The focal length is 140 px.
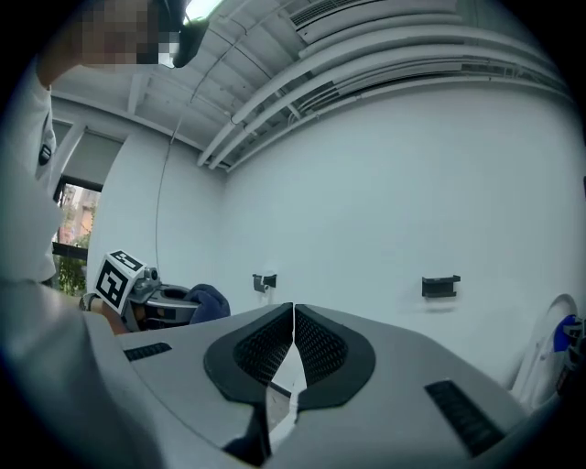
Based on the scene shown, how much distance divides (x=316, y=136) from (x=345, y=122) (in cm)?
28.7

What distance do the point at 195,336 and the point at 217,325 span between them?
0.014m

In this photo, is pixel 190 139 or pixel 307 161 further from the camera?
pixel 190 139

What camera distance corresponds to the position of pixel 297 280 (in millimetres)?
932

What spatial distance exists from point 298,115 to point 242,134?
2.050 feet

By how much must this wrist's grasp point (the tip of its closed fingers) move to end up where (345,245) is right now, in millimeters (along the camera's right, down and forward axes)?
(306, 5, 688)

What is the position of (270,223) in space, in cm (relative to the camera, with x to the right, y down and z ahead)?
(-21.5, -9.8, 118.3)

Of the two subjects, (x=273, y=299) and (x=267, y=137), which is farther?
(x=267, y=137)

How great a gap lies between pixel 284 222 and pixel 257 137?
1.520 meters

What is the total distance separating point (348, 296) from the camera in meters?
0.724

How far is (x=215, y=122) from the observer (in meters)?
1.283

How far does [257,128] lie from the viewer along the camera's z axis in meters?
1.596

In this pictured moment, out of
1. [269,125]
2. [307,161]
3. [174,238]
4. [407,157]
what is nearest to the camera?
[407,157]

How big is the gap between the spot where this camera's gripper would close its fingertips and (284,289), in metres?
0.938

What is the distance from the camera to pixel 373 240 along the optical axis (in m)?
0.712

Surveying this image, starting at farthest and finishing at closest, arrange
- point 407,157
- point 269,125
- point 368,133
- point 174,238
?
1. point 269,125
2. point 174,238
3. point 368,133
4. point 407,157

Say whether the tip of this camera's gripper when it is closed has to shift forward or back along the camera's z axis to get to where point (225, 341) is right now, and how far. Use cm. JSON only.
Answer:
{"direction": "back", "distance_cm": 5.6}

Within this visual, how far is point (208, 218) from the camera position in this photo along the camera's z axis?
5.422 feet

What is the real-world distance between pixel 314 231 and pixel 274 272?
17.73 inches

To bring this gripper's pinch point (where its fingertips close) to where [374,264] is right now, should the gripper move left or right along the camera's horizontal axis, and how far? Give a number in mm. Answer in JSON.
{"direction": "right", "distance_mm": 437}

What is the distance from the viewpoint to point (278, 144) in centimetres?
137.8

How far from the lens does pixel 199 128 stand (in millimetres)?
1310

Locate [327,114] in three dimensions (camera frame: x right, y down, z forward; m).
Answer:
(0.311, -1.176, 1.084)

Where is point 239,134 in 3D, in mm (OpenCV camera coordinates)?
(-603, -1090, 1237)

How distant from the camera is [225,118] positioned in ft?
4.151

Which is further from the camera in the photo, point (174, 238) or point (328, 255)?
point (174, 238)

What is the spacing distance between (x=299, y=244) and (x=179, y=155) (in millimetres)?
1962
